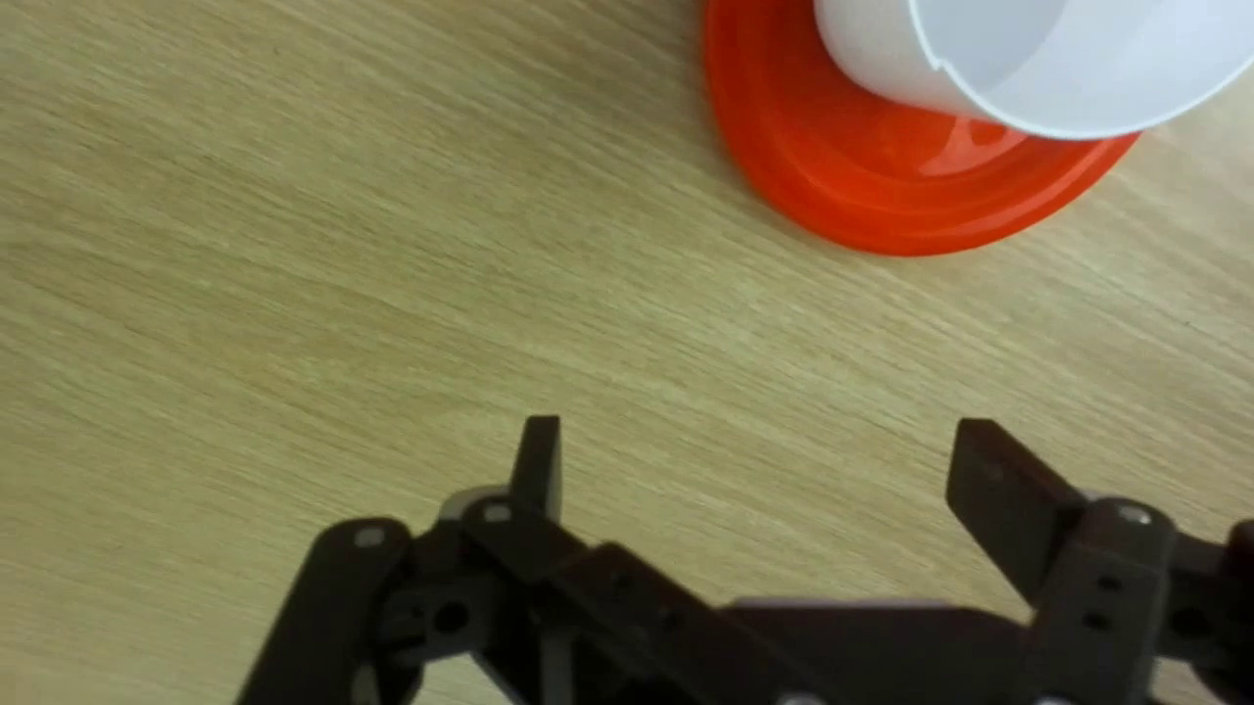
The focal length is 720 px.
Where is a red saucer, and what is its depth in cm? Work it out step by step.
Position in the image: (907, 182)
Edge pixels: (706, 72), (1048, 214)
Span in pixels = sqrt((1048 - 706)**2 + (214 - 72)**2) = 370 px
Physical span ~ 11.4 cm
Distance from the camera = focal length * physical span / span in pixels = 720 * 11.4 / 370 = 22.2 cm
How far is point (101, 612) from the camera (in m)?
0.29
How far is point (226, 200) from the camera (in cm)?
22.6
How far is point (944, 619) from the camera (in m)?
0.09
